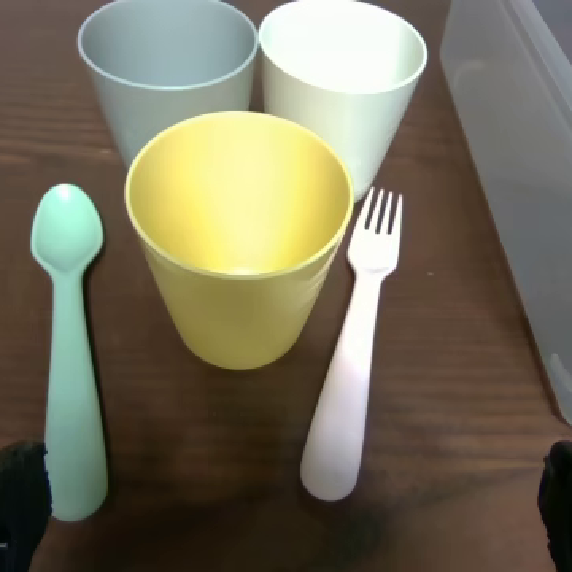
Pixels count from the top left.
Which way should the gripper move sideways to bump into the mint-green spoon at x=67, y=235, left or right, from the camera's view?
=> Left
When swapping the yellow cup at x=240, y=196 and the mint-green spoon at x=67, y=235, which object travels toward the right of the frame: the mint-green spoon at x=67, y=235 or the yellow cup at x=240, y=196?
=> The mint-green spoon
Suppose I rotate this shot 90° counterclockwise to make it portrait. Will the yellow cup at x=240, y=196 sit higher or lower in the frame than the pale fork at x=332, y=455?
=> Lower
If a loop walks image rows from top to bottom, which of the pale fork at x=332, y=455 or the yellow cup at x=240, y=196 does it hit first?
=> The yellow cup
